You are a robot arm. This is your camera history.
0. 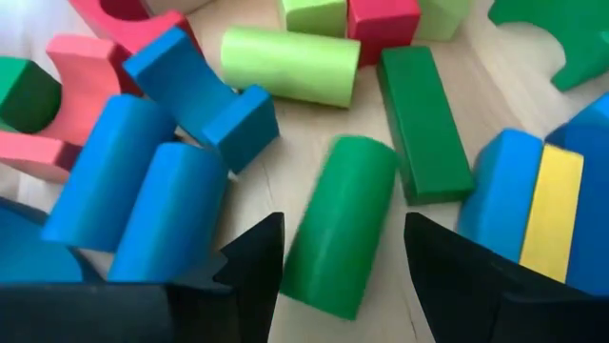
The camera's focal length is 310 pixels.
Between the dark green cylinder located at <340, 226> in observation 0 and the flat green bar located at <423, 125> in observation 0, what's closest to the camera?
Looking at the dark green cylinder located at <340, 226> in observation 0 and the flat green bar located at <423, 125> in observation 0, the camera sits closer to the dark green cylinder.
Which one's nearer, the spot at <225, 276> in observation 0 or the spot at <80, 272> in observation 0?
Between the spot at <225, 276> in observation 0 and the spot at <80, 272> in observation 0, the one more in the foreground is the spot at <225, 276> in observation 0.
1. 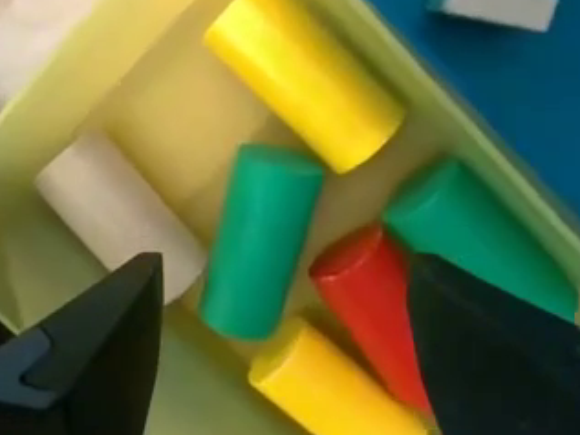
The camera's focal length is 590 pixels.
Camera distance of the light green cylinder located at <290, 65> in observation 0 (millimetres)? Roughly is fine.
The distance between the lens and the light green cylinder located at <290, 65> in observation 0 is 130 mm.
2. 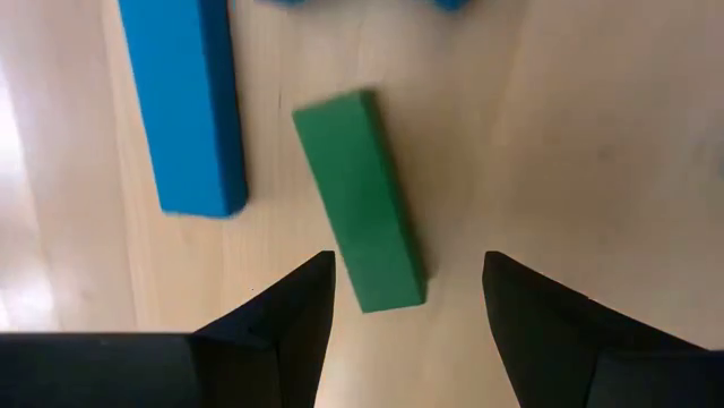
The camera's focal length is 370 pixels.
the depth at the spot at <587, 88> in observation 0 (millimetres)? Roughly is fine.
The spot at <587, 88> in observation 0 has a depth from the camera of 153 mm.
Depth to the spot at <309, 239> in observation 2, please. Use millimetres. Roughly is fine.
In camera coordinates, the spot at <309, 239> in observation 2 has a depth of 143 mm.
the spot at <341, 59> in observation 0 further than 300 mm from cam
No
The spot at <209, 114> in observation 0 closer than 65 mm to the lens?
No
